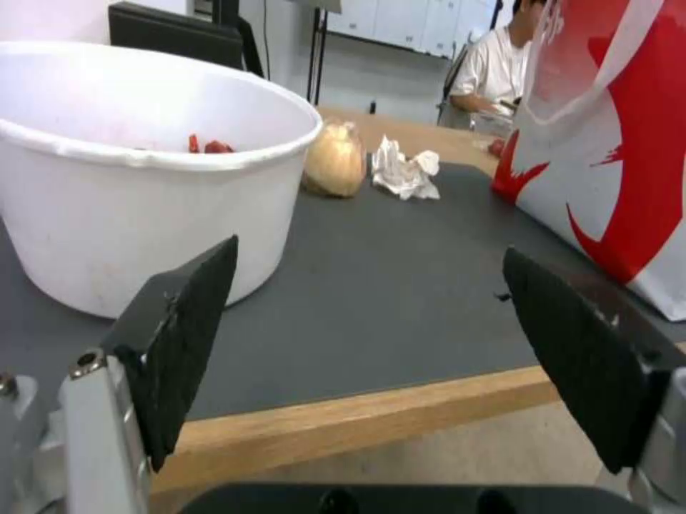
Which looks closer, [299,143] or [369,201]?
[299,143]

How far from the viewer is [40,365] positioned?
0.179 meters

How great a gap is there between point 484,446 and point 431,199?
0.941 m

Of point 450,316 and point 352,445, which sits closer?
point 352,445

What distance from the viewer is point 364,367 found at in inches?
8.97

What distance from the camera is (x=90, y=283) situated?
0.189 meters

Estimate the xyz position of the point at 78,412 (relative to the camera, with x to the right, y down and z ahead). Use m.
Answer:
(-0.049, 0.022, 0.064)

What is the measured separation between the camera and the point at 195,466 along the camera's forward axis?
17.4 cm

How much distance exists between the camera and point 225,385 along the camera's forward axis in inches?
7.71

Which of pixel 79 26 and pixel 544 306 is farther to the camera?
pixel 79 26

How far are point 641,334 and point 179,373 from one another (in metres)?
0.111

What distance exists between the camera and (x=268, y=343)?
0.739 ft

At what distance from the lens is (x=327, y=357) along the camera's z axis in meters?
0.227

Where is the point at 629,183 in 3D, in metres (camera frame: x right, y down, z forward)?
(0.311, -0.061, 0.371)

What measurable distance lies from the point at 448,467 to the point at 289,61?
2.550 metres

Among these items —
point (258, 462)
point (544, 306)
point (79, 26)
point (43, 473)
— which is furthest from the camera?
point (79, 26)

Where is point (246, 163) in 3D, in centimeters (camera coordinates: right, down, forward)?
(-4.9, -3.7, 17.9)

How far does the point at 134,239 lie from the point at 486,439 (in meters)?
1.269

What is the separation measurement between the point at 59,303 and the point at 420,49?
3.222m

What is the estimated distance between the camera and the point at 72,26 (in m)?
0.607

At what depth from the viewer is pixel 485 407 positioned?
0.242m

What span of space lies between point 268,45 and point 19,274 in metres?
2.838

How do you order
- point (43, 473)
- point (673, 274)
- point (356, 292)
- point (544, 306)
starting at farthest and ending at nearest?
point (673, 274), point (356, 292), point (544, 306), point (43, 473)
